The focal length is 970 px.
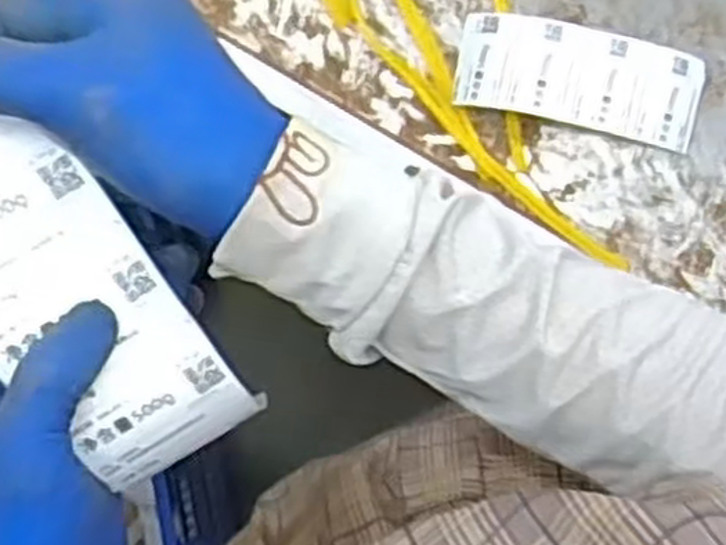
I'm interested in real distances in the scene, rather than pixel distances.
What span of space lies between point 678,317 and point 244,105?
0.170m

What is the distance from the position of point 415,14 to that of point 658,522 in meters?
0.418

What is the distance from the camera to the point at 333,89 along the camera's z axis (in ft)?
2.058

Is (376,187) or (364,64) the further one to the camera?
(364,64)

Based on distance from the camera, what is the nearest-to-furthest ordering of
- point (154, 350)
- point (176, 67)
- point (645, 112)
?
1. point (176, 67)
2. point (154, 350)
3. point (645, 112)

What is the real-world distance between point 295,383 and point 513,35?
0.960m

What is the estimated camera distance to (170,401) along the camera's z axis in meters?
0.368

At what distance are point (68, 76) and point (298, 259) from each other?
8.6 centimetres

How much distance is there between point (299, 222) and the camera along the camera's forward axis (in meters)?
0.324

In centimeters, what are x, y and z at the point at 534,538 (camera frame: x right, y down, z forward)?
(5.8, 9.0, 31.8)

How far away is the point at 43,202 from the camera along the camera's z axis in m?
0.354

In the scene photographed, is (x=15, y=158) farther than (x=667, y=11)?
No

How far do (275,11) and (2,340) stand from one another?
0.342 metres

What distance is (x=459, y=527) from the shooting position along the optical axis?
345mm

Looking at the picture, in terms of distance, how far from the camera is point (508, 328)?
13.47 inches

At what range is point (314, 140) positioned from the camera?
33.4 cm

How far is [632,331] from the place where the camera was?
1.125 ft

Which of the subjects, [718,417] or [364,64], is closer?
[718,417]

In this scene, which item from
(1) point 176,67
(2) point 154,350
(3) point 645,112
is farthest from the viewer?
(3) point 645,112

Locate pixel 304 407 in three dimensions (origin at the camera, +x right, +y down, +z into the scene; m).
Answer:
(-0.081, 0.203, 1.480)

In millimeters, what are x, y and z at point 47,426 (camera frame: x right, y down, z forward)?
(-99, 51, 336)

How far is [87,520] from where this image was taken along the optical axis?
359 millimetres

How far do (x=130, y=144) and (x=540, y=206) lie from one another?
13.15 inches
